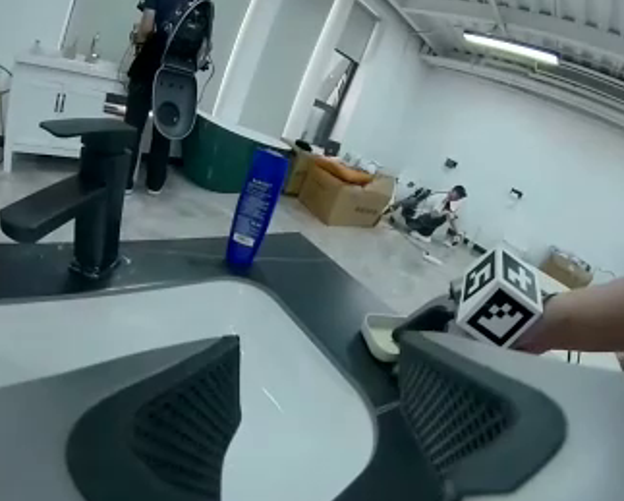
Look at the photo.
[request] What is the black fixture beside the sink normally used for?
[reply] It is a faucet, used to turn water on and off and direct it into the sink.
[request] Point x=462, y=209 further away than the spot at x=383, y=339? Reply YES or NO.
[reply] YES
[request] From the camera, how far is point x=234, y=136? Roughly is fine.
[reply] ~233 centimetres
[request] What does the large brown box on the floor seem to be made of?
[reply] Cardboard
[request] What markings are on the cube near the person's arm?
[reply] It has black and white square patterns, like printed tracking markers.
